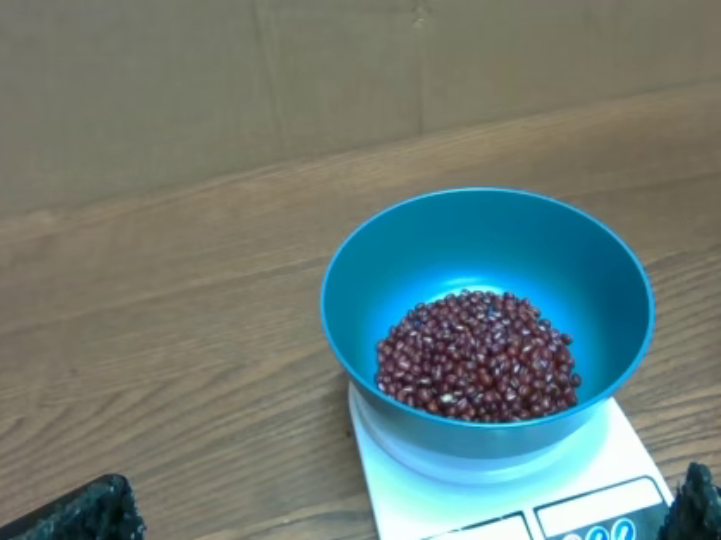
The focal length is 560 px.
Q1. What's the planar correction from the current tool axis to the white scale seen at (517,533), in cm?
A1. 5.3 cm right, then 15.3 cm down.

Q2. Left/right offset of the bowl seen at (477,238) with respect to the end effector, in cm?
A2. 4.2 cm right.

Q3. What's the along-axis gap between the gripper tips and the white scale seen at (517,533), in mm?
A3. Roughly 133 mm.

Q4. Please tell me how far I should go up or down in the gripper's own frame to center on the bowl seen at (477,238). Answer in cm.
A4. 4.4 cm down.

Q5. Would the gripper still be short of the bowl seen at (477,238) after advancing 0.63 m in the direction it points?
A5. No.

